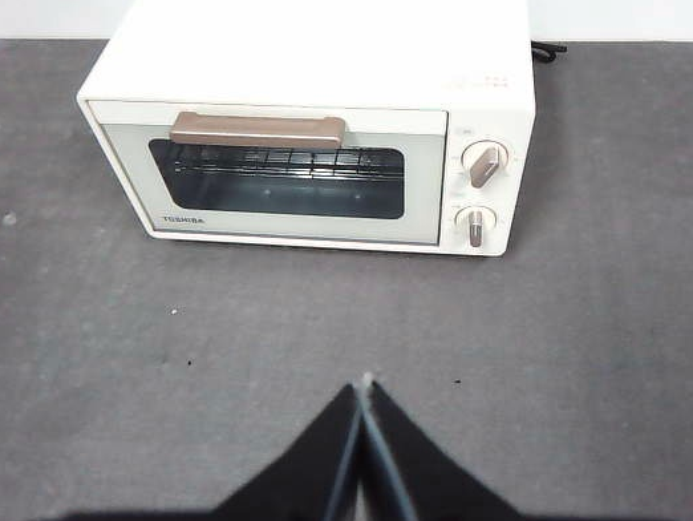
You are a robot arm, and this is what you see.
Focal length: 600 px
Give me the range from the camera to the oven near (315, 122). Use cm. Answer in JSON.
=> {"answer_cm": 46.7}
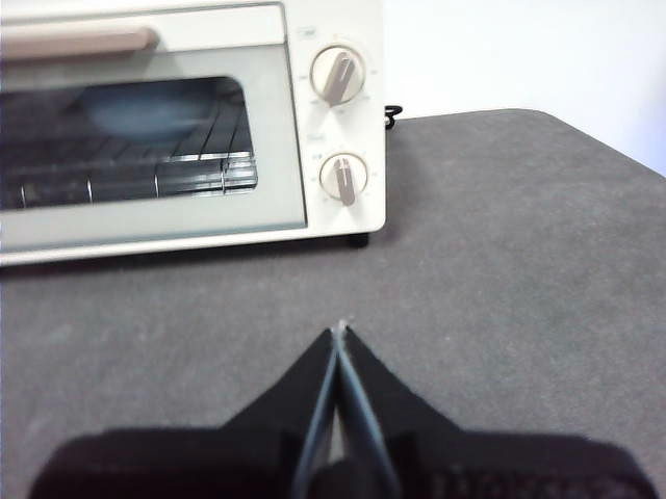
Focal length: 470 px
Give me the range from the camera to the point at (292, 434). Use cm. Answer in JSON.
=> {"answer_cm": 6.9}
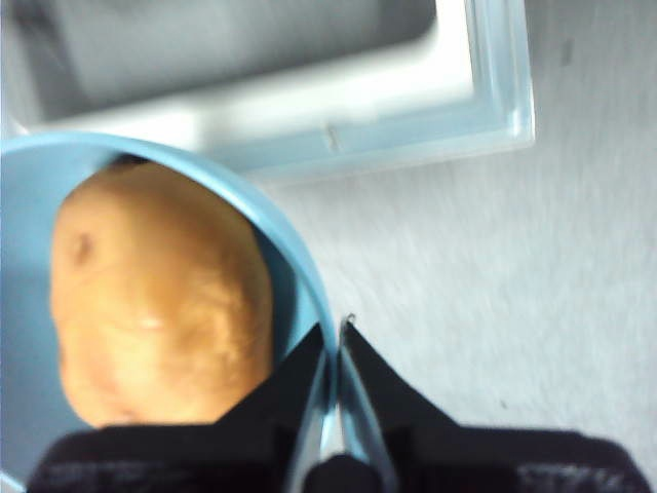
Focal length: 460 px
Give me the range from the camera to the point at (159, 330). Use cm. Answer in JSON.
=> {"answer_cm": 11.7}
